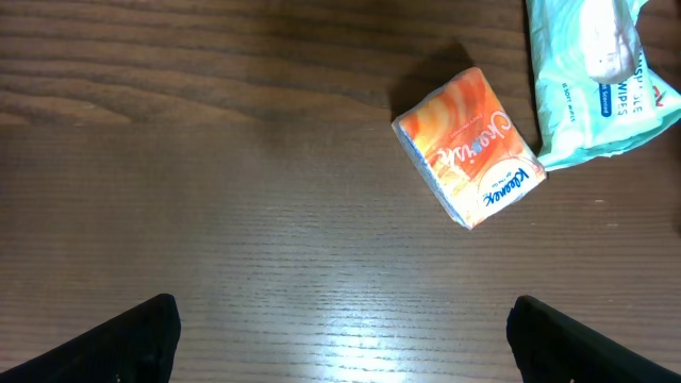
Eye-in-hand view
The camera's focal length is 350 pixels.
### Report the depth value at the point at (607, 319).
229 mm

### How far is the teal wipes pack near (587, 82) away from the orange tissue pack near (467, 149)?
71 mm

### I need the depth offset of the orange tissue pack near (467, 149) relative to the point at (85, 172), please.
-28 mm

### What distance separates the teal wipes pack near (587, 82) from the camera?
177 mm

